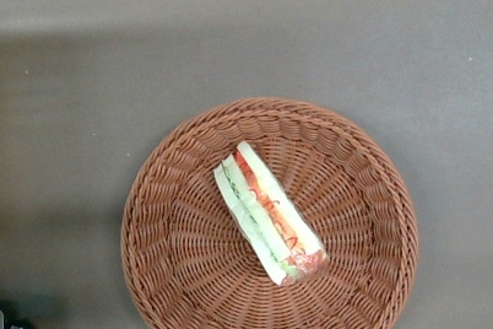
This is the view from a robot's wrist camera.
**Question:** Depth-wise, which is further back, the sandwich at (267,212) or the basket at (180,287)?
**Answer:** the basket

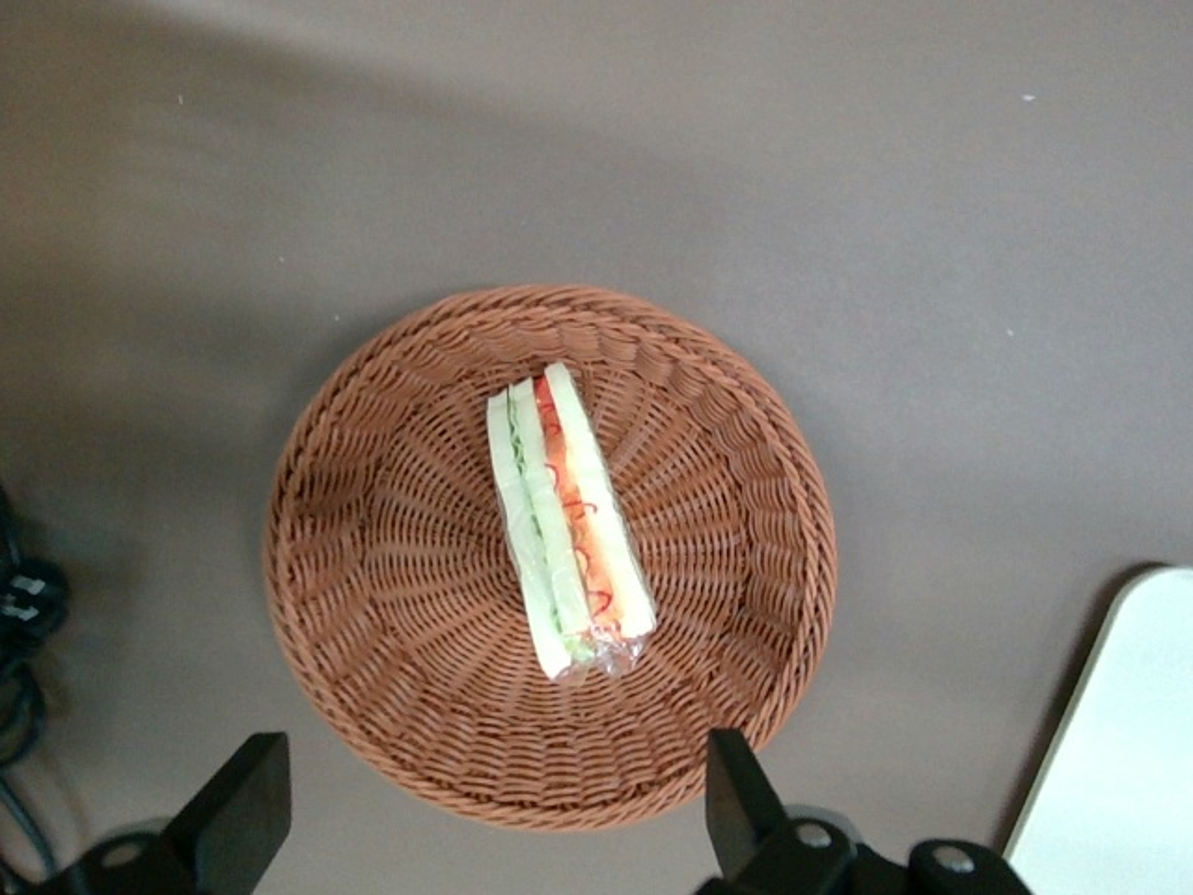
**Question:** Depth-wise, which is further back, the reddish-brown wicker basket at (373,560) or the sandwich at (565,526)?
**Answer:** the reddish-brown wicker basket

